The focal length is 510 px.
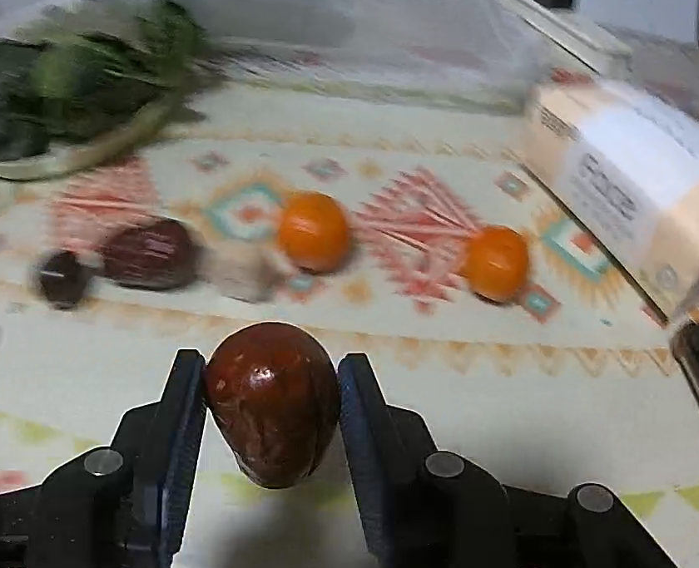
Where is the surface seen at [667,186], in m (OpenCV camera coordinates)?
(0.154, -0.041, 0.207)

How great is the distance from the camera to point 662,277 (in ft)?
0.703

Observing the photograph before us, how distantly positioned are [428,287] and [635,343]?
0.354 ft

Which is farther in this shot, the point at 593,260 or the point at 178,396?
the point at 593,260

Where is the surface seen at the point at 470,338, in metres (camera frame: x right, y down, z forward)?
(0.054, 0.025, 0.221)

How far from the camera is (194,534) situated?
158 millimetres

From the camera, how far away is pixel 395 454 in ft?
0.280

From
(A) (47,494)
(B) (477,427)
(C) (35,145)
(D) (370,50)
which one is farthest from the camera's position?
(D) (370,50)

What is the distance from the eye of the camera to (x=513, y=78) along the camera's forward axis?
1.030 feet

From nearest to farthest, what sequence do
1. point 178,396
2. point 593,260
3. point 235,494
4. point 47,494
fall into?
1. point 47,494
2. point 178,396
3. point 235,494
4. point 593,260

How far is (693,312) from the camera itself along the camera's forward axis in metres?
0.229

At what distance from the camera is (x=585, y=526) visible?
2.61 inches

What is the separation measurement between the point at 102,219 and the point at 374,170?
16.2 centimetres

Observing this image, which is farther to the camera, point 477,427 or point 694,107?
point 694,107

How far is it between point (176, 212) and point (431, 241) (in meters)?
0.139

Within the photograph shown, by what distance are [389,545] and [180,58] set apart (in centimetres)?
33.6

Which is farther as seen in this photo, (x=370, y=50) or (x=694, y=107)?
(x=694, y=107)

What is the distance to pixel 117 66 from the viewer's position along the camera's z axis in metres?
0.281

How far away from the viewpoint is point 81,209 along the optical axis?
0.269 meters

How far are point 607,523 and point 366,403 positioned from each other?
5.2 cm

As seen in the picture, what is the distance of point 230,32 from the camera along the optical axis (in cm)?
33.8

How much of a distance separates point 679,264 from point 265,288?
0.639ft

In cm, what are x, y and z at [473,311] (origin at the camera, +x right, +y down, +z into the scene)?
(5.7, 1.3, 23.1)
